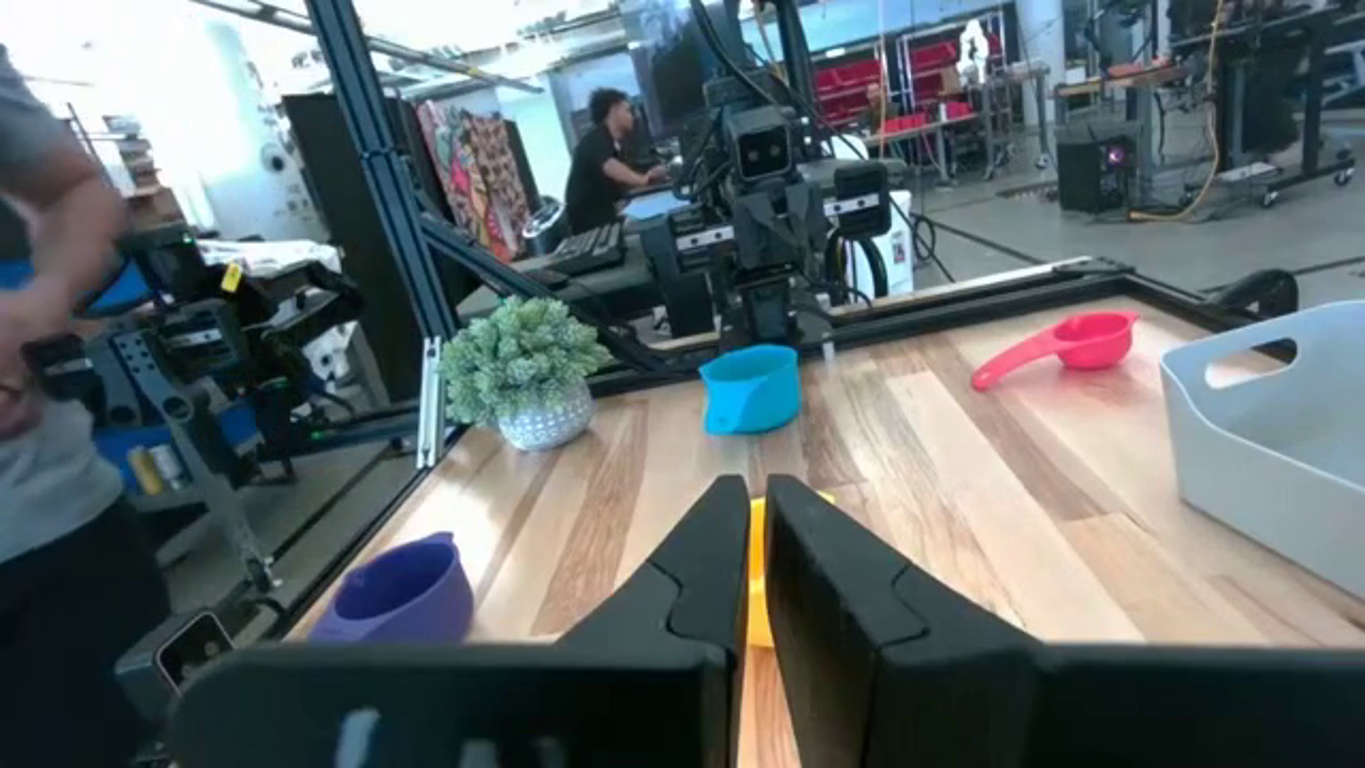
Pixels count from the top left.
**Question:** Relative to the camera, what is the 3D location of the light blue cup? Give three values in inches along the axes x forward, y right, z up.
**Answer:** (25.1, 2.3, 0.5)

